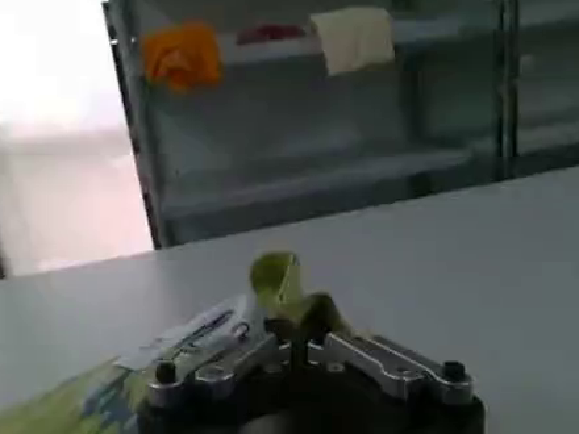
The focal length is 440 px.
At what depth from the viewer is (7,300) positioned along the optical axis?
0.485 m

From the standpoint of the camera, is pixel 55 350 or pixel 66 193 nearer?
pixel 55 350

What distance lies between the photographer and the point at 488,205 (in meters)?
0.604

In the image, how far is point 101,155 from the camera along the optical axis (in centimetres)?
159.3

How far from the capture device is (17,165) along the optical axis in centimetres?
154.8

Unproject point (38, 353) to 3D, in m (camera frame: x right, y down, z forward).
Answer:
(-0.220, 0.119, 0.367)

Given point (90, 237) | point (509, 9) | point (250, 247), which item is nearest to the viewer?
point (250, 247)

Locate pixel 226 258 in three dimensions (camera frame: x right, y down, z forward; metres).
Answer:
(-0.078, 0.051, 0.534)

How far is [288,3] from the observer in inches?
56.85

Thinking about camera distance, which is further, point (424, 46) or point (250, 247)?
point (424, 46)

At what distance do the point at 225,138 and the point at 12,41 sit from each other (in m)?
0.813

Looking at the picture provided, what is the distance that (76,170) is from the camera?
5.219ft

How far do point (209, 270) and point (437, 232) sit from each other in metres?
0.275

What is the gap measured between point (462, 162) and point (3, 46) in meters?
1.563

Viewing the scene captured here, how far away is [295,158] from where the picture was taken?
1469mm

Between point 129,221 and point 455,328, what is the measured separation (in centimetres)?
154.0

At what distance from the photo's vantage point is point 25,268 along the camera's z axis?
163.9 cm
